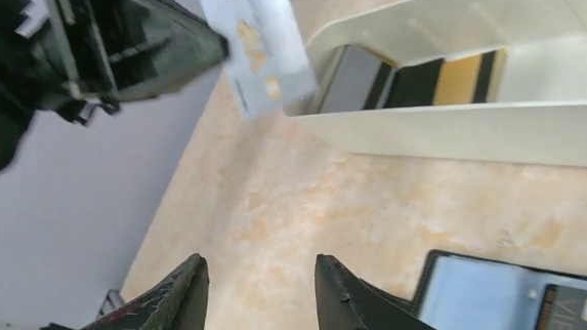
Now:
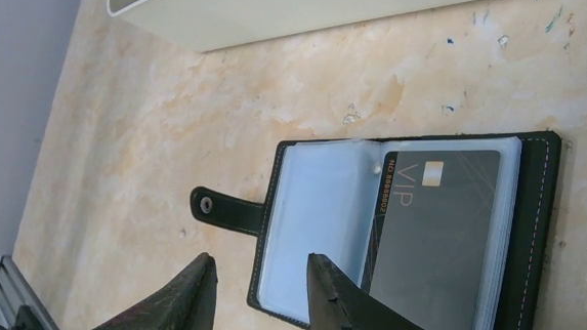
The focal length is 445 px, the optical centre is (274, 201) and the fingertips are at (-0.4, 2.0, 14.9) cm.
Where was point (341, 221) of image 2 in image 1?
out of view
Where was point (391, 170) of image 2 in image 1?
[550, 300]
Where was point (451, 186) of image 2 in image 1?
out of view
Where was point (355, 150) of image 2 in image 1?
[514, 275]
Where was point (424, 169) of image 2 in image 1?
[585, 306]
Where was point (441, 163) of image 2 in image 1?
out of view
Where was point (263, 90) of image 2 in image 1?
[413, 199]
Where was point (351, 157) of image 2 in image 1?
[509, 281]
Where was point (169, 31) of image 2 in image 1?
[331, 135]
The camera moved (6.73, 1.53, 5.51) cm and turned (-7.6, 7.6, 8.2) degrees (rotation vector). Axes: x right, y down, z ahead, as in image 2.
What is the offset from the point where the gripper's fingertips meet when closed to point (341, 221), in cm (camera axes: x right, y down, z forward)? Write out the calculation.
In image 1: out of view, so can't triangulate
Depth ≈ 22.3 cm
Right of the camera = (x − centre x) × depth / focal length = (341 − 274) × 22.3 / 445 = 3.4 cm
Down from the camera = (y − centre y) × depth / focal length = (221 − 201) × 22.3 / 445 = 1.0 cm
From the fingertips = (right, down, depth) − fingertips = (3.4, 1.0, 22.3) − (-0.4, 2.0, 14.9) = (3.8, -1.0, 7.4) cm
Between the fingers? no
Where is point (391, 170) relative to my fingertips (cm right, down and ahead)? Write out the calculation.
In image 1: (550, 300)
Lens distortion: small
Corrected for the turn = (550, 300) rotated by (7.6, -7.6, -8.2) degrees = (477, 202)
Shift in x = 477 − 391 = 86 px
Pixels from centre = 477 − 274 = 203 px
Depth = (focal length × move right − pixels from centre × move ahead) / shift = (445 × 6.73 − 203 × 5.51) / 86 = (2994.85 − 1118.53) / 86 = 1876.32 / 86 = 21.8 cm
Right of the camera = (x − centre x) × depth / focal length = (391 − 274) × 21.8 / 445 = 5.7 cm
Down from the camera = (y − centre y) × depth / focal length = (170 − 201) × 21.8 / 445 = -1.5 cm
From the fingertips = (right, down, depth) − fingertips = (5.7, -1.5, 21.8) − (-0.4, 2.0, 14.9) = (6.1, -3.5, 6.9) cm
Between the fingers? no
